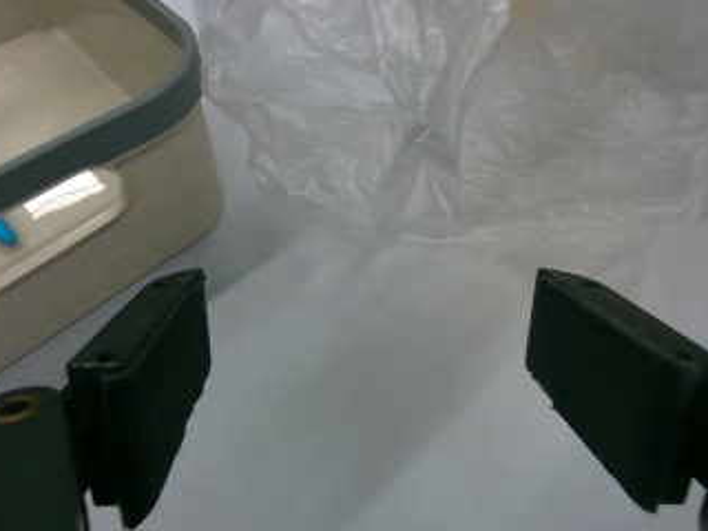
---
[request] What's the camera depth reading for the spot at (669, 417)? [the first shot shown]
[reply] 6.9cm
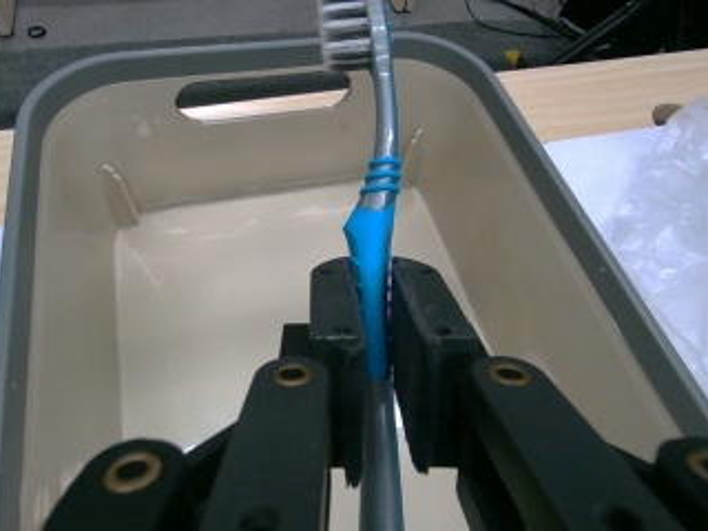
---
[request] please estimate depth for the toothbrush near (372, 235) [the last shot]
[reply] 9.1cm
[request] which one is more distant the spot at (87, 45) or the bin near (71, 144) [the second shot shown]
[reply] The spot at (87, 45)
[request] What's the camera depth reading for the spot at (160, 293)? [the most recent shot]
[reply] 23.1cm
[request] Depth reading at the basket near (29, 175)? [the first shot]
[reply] 14.9cm
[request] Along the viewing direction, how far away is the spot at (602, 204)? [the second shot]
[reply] 30.4cm
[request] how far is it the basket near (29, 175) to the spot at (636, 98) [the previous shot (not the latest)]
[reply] 31.1cm
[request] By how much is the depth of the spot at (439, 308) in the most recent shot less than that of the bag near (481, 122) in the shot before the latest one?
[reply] 19.7cm
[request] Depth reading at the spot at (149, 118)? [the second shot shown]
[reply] 21.4cm
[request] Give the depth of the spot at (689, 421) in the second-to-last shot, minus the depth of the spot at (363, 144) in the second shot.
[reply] -19.5cm
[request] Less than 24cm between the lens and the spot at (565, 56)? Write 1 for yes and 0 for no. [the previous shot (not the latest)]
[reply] 0
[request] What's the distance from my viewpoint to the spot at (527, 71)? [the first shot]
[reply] 30.3cm
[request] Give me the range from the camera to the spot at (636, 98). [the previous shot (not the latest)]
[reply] 28.8cm
